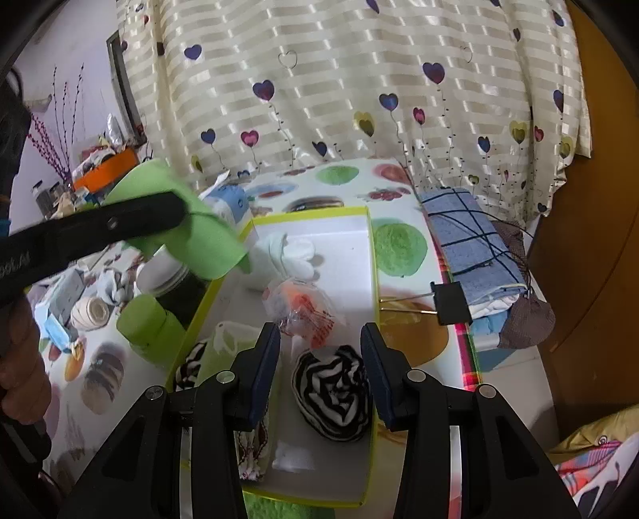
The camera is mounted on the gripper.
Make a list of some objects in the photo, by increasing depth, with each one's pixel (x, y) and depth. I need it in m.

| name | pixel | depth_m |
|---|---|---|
| white box with yellow rim | [306, 467] | 0.119 |
| black and white striped cloth | [332, 392] | 0.136 |
| black and white striped cloth | [186, 374] | 0.151 |
| black binder clip | [451, 306] | 0.195 |
| folded blue cloth | [493, 323] | 0.471 |
| folded blue cloth | [471, 244] | 0.497 |

